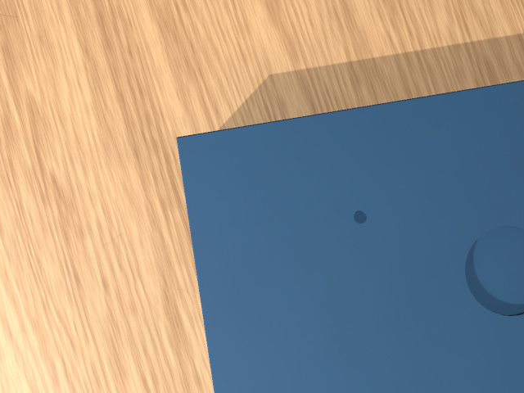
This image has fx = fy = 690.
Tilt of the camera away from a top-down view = 7 deg
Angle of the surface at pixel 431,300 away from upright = 90 deg
